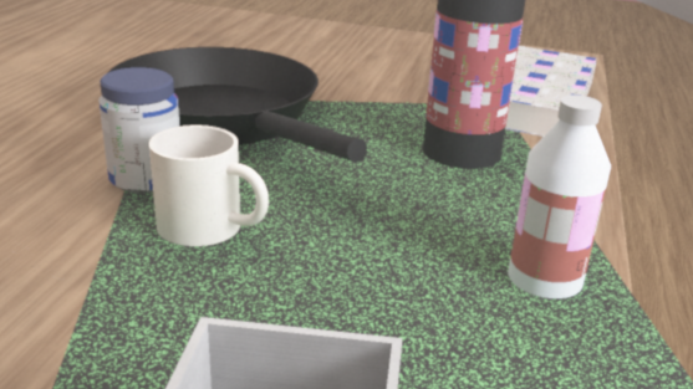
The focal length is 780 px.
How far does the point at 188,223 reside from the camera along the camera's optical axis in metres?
0.65

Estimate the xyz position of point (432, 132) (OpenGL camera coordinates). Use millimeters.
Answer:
(92, 66, -832)

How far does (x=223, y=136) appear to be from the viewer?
683 mm

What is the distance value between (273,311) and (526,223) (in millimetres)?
208

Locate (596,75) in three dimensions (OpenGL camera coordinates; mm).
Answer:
(371, 177, -1143)

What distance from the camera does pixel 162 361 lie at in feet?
1.73

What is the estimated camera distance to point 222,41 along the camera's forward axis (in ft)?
3.91

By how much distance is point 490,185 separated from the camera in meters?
0.79

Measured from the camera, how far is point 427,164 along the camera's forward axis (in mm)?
831

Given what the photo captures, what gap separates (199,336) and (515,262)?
0.30 metres

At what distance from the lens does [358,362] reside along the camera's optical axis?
1.382 ft

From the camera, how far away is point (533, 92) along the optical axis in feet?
3.11

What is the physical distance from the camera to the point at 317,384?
17.00 inches

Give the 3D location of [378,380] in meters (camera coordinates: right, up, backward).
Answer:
(0.018, -0.104, -0.425)
